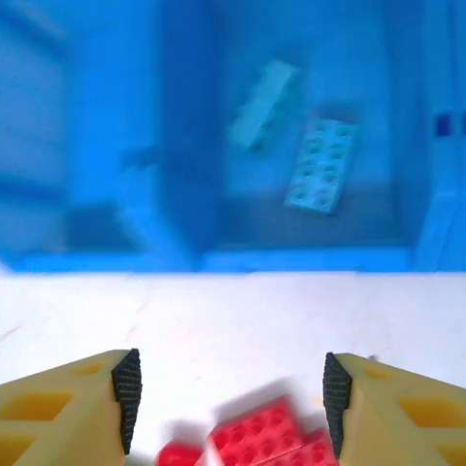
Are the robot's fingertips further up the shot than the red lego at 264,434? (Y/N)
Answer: Y
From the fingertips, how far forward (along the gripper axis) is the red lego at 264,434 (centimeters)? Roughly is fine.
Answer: 11 cm
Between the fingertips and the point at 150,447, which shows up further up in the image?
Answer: the fingertips
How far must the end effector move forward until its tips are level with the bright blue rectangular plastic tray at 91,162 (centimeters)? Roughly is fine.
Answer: 27 cm
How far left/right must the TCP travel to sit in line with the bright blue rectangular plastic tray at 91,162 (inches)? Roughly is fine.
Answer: left by 5 in
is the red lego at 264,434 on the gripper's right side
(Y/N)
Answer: Y
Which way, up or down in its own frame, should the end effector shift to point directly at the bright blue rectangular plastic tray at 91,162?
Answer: down
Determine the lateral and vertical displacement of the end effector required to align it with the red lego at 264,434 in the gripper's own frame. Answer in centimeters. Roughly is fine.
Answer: right by 2 cm; down by 18 cm
